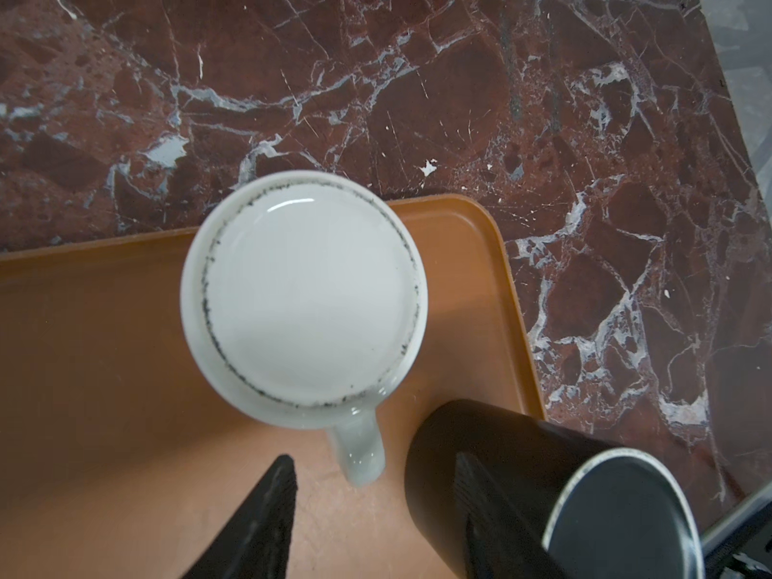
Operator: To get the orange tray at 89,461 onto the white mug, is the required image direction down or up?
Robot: up
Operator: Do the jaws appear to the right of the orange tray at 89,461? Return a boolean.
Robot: True
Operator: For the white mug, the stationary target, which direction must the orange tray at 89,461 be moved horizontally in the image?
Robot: right
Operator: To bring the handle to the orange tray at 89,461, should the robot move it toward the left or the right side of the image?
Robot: left
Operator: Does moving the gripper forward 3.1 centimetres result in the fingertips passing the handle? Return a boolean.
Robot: True
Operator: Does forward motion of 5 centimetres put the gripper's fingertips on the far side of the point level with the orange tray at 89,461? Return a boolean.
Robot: True
